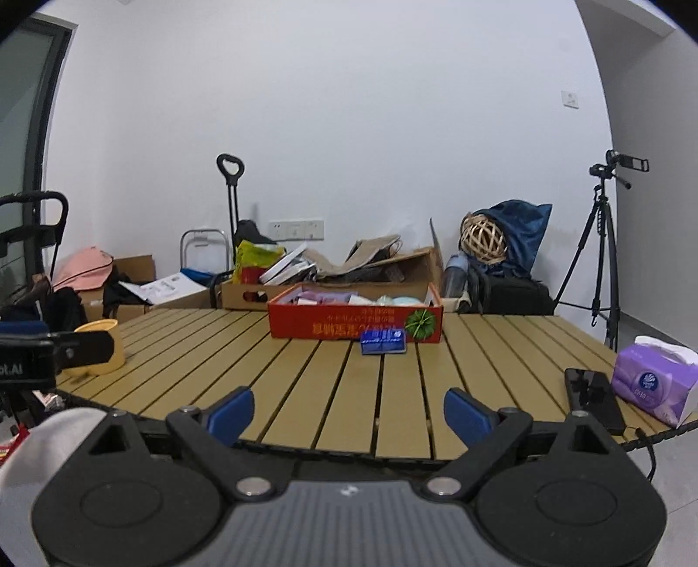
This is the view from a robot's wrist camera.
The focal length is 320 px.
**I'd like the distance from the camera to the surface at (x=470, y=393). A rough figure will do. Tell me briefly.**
Roughly 40 centimeters.

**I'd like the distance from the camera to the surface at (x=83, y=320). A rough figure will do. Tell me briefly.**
Roughly 94 centimeters.

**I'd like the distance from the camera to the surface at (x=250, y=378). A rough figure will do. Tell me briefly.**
Roughly 46 centimeters.

